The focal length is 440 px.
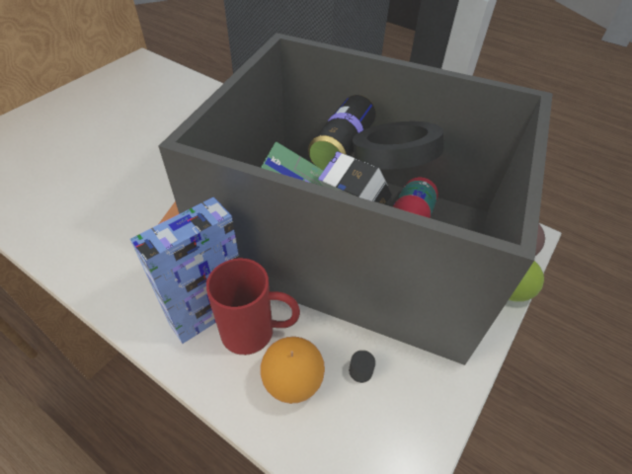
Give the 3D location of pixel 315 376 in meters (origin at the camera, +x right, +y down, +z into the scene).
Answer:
(-0.001, 0.155, 0.489)

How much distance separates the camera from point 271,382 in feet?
1.593

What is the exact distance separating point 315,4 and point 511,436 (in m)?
1.743

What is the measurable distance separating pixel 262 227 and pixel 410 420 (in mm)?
285

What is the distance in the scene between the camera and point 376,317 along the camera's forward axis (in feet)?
1.839

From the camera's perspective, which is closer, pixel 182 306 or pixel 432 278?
pixel 432 278

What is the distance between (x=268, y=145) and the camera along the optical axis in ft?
2.415

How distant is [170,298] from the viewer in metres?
0.496

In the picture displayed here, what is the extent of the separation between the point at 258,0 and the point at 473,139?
64.91 inches

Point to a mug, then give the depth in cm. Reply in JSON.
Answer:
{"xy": [251, 319], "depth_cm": 50.1}

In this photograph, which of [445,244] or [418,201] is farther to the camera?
[418,201]

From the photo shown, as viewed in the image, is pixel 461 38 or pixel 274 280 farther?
pixel 461 38

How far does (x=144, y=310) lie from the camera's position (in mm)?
601

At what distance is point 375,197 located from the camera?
506mm

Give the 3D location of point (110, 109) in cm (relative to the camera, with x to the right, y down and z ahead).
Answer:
(-42.4, -26.3, 90.5)

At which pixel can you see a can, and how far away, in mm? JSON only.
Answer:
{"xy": [342, 130], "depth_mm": 563}

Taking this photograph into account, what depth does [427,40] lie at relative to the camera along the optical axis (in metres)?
2.207

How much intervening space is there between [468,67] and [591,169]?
888 mm

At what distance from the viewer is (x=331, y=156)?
1.839 feet

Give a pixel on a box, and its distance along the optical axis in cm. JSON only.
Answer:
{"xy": [355, 179], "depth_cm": 48.9}
